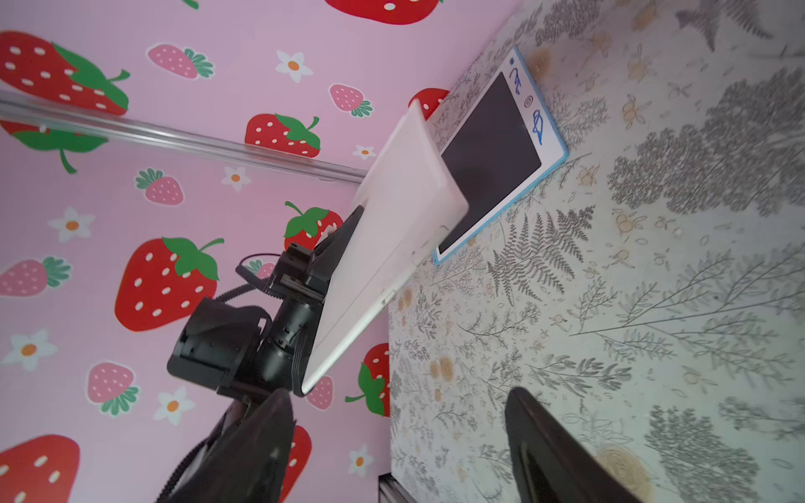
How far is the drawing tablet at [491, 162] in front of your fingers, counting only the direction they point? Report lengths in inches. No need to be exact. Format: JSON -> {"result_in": 15}
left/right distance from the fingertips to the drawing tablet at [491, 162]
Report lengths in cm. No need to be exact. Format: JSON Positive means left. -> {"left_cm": -14}
